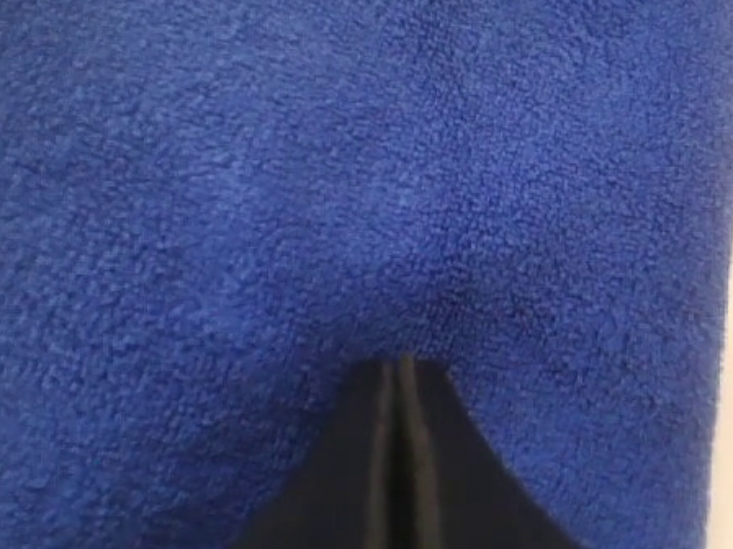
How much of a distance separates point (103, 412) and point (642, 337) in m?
0.08

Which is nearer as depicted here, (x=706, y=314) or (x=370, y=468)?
(x=370, y=468)

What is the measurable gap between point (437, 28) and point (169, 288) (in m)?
0.06

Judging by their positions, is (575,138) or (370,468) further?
(575,138)

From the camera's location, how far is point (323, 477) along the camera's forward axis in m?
0.09

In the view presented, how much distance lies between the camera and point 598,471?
124 mm

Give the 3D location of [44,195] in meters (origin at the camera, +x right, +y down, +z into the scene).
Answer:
(-0.040, -0.010, 0.103)

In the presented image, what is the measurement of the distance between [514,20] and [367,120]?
3.1cm

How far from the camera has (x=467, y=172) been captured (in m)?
0.12

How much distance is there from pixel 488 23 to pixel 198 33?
1.79 inches

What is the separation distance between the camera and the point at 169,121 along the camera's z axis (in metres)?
0.11

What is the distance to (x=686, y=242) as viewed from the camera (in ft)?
0.44

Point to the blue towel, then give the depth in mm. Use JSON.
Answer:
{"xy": [275, 128], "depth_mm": 113}

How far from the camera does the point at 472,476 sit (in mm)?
86

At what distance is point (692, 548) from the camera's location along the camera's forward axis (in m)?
0.13

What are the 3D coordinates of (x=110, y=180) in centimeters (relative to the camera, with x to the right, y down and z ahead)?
(-3.3, -1.2, 10.5)

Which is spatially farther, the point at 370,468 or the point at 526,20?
the point at 526,20

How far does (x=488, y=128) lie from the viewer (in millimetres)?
123
